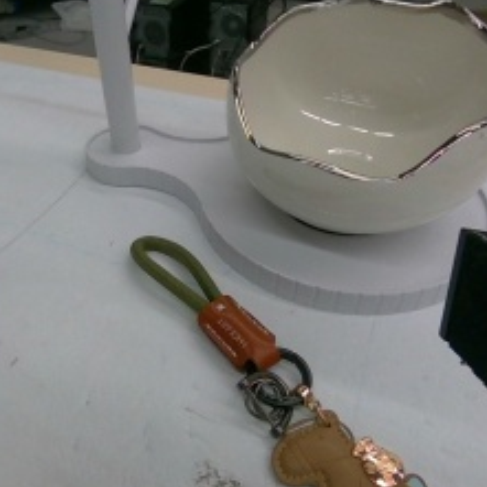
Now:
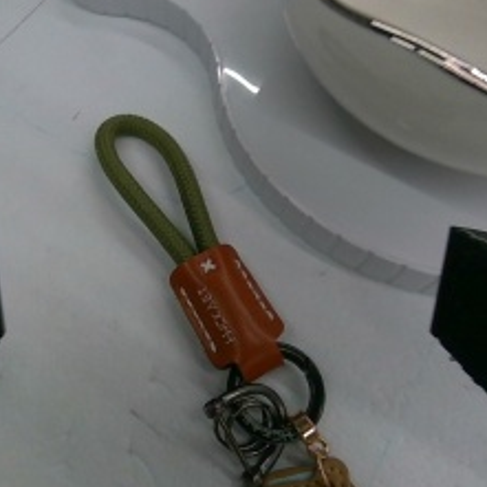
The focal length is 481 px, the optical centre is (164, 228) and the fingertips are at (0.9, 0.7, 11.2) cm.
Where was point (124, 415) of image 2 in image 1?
[181, 412]
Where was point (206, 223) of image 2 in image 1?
[212, 286]
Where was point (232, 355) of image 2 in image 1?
[248, 354]
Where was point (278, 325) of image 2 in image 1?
[272, 337]
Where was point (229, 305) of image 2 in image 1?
[239, 327]
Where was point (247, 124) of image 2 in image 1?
[229, 231]
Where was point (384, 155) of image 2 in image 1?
[316, 239]
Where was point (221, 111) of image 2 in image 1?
[209, 228]
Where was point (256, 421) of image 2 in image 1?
[271, 395]
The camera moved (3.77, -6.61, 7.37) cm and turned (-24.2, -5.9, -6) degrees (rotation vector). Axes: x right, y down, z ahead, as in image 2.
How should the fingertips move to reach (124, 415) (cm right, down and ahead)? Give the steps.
Same point in image 1: (181, 412)
Lens distortion: small
Corrected for the turn = (181, 412) rotated by (24.2, 5.9, 6) degrees = (221, 205)
Parallax in y = 205 − 415 = -210 px
Pixels from centre = 205 − 228 = -23 px
Depth = (focal length × move down − pixels from centre × move ahead) ÷ parallax = (481 × (-6.61) − (-23) × 7.37) ÷ (-210) = (-3179.41 − (-169.51)) ÷ (-210) = -3009.9 ÷ (-210) = 14.3 cm
Right of the camera = (x − centre x) × depth ÷ focal length = (124 − 164) × 14.3 ÷ 481 = -1.2 cm
Down from the camera = (y − centre y) × depth ÷ focal length = (415 − 228) × 14.3 ÷ 481 = 5.6 cm
Offset = (right, down, depth) − fingertips = (-1.2, 5.6, 14.3) − (0.9, 0.7, 11.2) = (-2.1, 4.9, 3.1) cm
Between the fingers? no
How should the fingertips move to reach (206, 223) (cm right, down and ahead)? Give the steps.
Same point in image 1: (212, 286)
Lens distortion: small
Corrected for the turn = (212, 286) rotated by (24.2, 5.9, 6) degrees = (271, 85)
Parallax in y = 85 − 223 = -138 px
Pixels from centre = 85 − 228 = -143 px
Depth = (focal length × move down − pixels from centre × move ahead) ÷ parallax = (481 × (-6.61) − (-143) × 7.37) ÷ (-138) = (-3179.41 − (-1053.91)) ÷ (-138) = -2125.5 ÷ (-138) = 15.4 cm
Right of the camera = (x − centre x) × depth ÷ focal length = (206 − 164) × 15.4 ÷ 481 = 1.3 cm
Down from the camera = (y − centre y) × depth ÷ focal length = (223 − 228) × 15.4 ÷ 481 = -0.2 cm
Offset = (right, down, depth) − fingertips = (1.3, -0.2, 15.4) − (0.9, 0.7, 11.2) = (0.4, -0.9, 4.2) cm
Between the fingers? no
